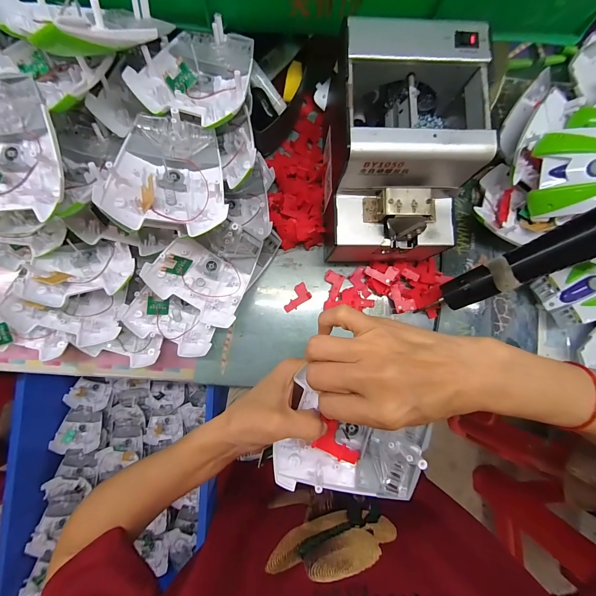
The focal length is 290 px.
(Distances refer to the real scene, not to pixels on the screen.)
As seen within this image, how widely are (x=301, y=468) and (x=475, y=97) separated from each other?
344 mm

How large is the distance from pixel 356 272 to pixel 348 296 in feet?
0.12

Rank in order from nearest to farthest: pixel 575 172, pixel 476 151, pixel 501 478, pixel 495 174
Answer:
pixel 476 151 < pixel 575 172 < pixel 495 174 < pixel 501 478

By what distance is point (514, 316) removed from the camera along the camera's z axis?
1.214 ft

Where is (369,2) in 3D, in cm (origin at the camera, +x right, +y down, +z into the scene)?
(6.4, -26.7, 25.9)

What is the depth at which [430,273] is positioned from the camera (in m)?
0.36

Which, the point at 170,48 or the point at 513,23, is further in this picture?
the point at 513,23

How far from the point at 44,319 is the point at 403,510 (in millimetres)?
399

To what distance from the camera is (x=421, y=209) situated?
26.8cm

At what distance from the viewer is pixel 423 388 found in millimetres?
168

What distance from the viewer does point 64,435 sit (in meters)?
0.70

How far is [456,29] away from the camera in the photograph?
0.24m

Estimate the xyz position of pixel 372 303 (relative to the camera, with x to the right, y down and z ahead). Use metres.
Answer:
(0.094, 0.007, 0.363)

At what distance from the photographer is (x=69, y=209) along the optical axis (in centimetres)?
23.5

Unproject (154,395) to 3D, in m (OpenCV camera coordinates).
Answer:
(-0.389, 0.265, 0.779)

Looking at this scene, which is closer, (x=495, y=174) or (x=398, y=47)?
(x=398, y=47)

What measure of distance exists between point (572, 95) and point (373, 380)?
1.424 ft

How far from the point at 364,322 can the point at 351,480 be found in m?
0.13

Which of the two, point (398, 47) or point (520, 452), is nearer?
point (398, 47)

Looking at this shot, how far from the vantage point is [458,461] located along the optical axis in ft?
3.55

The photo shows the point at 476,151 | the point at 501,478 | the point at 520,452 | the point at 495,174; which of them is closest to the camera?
the point at 476,151

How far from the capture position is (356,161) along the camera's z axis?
0.783 feet

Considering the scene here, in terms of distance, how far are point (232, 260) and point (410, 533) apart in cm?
30.4
